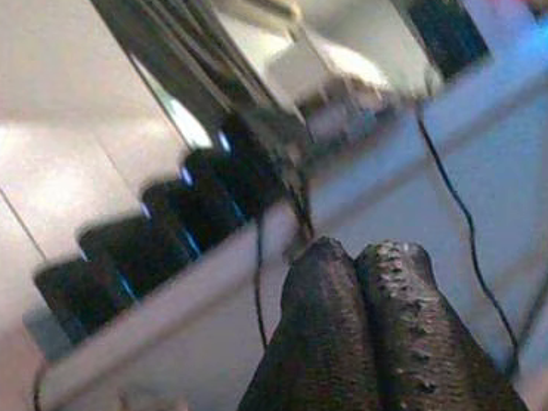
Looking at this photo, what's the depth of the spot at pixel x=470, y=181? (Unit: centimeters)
About 47cm
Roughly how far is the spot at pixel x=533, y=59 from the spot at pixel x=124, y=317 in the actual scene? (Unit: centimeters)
About 46cm
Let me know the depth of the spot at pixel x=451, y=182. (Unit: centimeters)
About 47cm
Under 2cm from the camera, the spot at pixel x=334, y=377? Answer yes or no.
No
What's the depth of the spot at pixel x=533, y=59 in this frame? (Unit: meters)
About 0.44m
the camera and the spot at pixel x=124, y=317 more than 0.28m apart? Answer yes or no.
Yes
